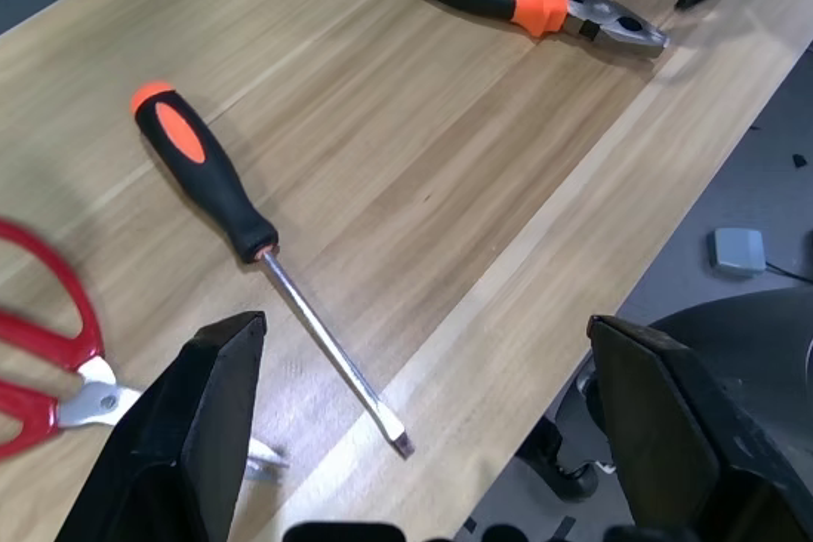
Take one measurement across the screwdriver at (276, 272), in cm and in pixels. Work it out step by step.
Actual size ≈ 17.8 cm
Opposite edges: (143, 85), (407, 456)
Size in pixels = √((407 - 143)² + (456 - 85)²) = 455 px
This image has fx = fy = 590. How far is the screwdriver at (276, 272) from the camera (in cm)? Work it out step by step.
Depth = focal length · actual size / size in pixels = 590 · 17.8 / 455 = 23.1 cm
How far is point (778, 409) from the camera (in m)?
0.34
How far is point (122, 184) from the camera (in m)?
0.24
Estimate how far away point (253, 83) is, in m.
0.27
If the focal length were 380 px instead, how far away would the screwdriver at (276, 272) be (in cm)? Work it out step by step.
Depth = focal length · actual size / size in pixels = 380 · 17.8 / 455 = 14.9 cm
